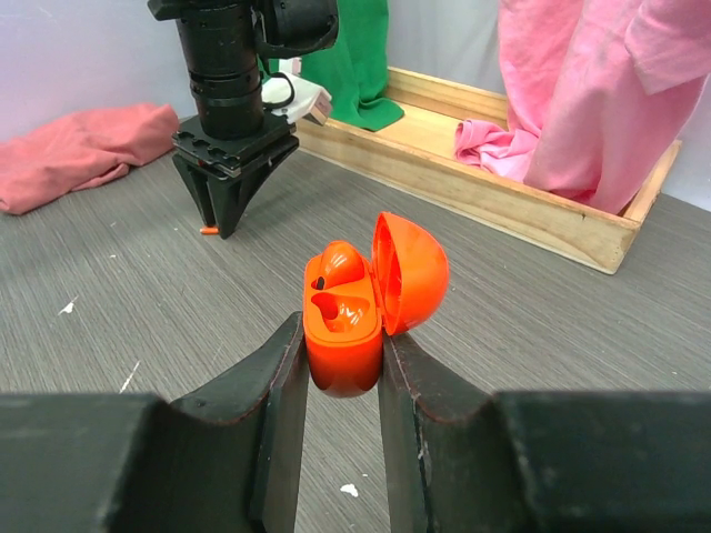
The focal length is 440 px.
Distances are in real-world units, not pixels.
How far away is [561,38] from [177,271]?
0.487 meters

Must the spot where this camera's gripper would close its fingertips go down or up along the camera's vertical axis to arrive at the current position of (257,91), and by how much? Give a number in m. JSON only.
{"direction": "up", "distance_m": 0.167}

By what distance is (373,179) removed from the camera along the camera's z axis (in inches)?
20.78

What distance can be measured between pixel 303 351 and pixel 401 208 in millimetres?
383

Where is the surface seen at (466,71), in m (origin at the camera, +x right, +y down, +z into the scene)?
(0.186, -0.319, 0.692)

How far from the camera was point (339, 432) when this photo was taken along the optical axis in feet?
0.940

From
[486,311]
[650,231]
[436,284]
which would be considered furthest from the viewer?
[650,231]

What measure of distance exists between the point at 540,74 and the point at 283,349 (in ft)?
1.795

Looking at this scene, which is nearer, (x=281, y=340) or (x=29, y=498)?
(x=29, y=498)

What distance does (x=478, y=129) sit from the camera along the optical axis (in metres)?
0.527

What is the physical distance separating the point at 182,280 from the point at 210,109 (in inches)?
5.92

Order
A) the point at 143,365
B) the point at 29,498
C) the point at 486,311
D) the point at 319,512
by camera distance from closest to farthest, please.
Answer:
the point at 29,498 < the point at 319,512 < the point at 143,365 < the point at 486,311

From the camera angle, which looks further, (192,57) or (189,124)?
(189,124)

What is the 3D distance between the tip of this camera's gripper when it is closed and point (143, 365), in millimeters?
236

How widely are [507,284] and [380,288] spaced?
11.79 inches

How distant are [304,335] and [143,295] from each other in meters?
0.306

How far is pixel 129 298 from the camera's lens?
0.375m

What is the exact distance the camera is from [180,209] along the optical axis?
47.6 cm

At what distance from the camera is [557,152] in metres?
0.394

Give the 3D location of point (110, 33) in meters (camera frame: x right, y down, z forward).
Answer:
(-0.331, -0.329, 0.598)

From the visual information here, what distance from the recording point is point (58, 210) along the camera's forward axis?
0.473m

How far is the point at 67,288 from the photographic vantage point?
38.4 cm

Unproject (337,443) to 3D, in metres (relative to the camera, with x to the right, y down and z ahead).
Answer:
(-0.008, 0.111, 0.280)

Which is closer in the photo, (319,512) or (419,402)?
(419,402)

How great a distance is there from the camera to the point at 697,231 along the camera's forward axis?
458 millimetres

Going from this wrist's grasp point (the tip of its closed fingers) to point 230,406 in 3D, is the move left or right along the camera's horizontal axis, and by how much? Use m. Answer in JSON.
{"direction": "left", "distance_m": 0.017}

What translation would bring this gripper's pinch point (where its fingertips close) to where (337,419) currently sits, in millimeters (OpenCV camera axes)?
(-6, 82, 144)
